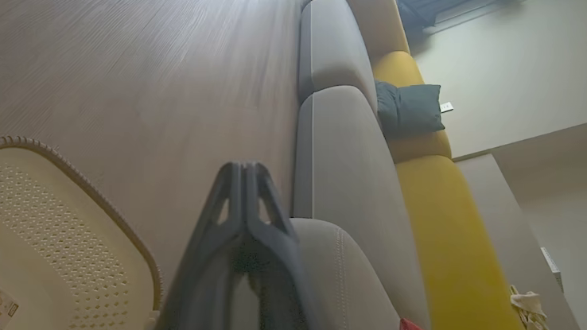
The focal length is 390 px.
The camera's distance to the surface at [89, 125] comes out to 0.6 metres.
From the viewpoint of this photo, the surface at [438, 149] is 2.0 metres away.
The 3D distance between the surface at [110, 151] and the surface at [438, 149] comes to 1.7 metres.
